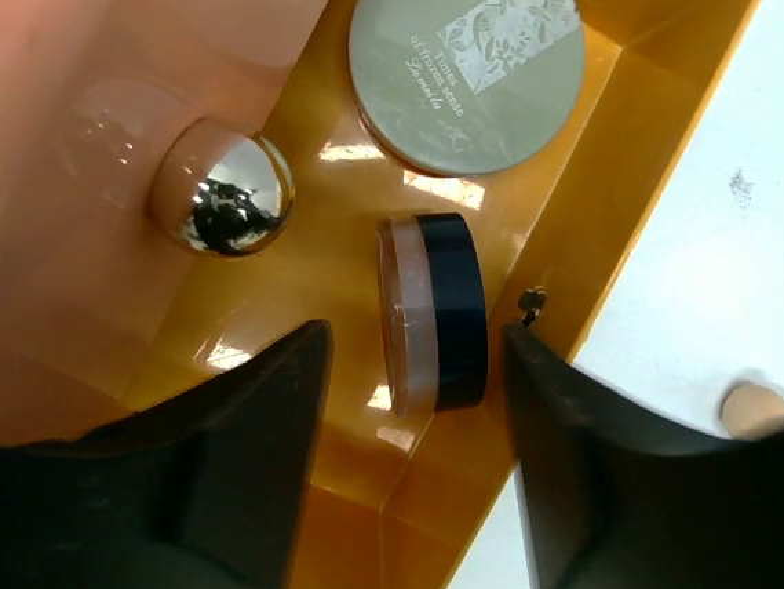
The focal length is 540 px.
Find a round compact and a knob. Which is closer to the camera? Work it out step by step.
Round compact: pixel (466, 36), depth ~ 16.7 cm
Knob: pixel (222, 193), depth ~ 8.3 cm
Comparison: 8.3 < 16.7
Answer: knob
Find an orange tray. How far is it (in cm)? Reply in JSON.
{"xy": [403, 491], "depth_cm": 20.4}
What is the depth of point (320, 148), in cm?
19.2
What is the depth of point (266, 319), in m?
0.198
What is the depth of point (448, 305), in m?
0.141
